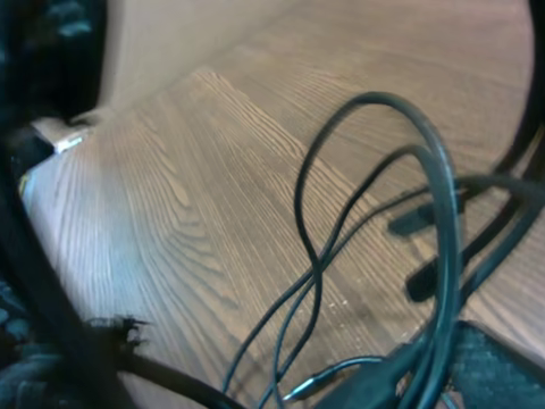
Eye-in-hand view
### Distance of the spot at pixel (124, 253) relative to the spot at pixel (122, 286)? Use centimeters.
5.4 cm

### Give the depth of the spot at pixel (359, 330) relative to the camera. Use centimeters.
27.7 cm

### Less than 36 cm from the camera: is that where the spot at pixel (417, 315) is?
yes

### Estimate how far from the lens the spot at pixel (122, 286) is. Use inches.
16.7 in

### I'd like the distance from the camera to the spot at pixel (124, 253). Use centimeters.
46.6 cm

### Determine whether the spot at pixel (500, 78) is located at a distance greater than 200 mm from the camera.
yes

